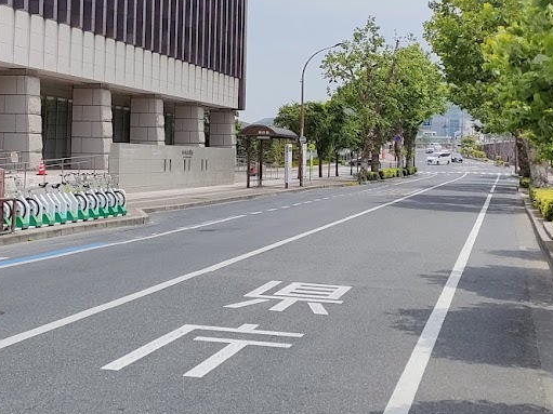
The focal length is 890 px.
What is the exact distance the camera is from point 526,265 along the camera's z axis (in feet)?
50.4

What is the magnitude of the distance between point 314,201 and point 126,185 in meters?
8.00

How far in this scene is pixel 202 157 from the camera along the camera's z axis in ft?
149

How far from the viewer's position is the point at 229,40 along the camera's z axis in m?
58.9

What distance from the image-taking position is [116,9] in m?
40.8

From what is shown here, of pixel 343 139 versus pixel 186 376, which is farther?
pixel 343 139

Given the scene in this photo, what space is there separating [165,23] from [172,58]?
7.25ft

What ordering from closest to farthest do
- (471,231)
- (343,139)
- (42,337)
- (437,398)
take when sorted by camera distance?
(437,398) < (42,337) < (471,231) < (343,139)

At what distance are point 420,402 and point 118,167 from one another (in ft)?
99.9

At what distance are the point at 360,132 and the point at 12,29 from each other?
1678 inches

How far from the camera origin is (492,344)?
28.7 feet

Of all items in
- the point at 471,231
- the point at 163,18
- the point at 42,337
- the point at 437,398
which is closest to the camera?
the point at 437,398

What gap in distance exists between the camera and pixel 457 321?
984 cm

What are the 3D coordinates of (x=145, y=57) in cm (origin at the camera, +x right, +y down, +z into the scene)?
(-666, -761, 4443)

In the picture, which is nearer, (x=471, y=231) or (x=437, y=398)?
(x=437, y=398)

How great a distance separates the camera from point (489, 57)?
44.4ft

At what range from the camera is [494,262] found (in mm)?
15672

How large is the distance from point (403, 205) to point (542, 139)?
18130 millimetres

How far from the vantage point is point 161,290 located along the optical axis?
439 inches

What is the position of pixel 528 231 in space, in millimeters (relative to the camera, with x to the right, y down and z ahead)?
(6360, 595, 22544)

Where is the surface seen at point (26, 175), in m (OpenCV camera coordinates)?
(-8.85, -1.14, 31.34)

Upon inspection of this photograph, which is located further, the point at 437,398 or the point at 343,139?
the point at 343,139

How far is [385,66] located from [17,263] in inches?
2152
